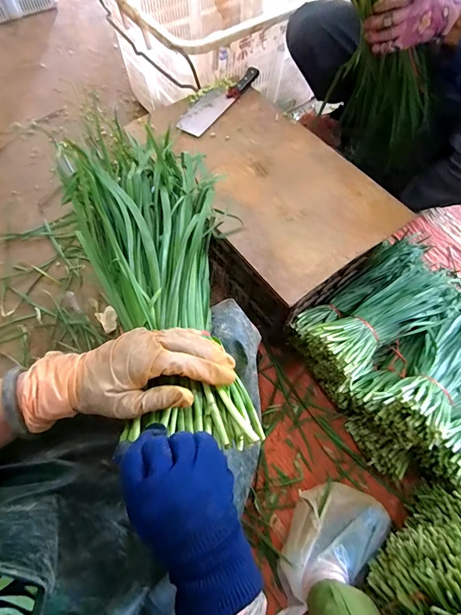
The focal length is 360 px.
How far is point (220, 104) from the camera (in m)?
0.836
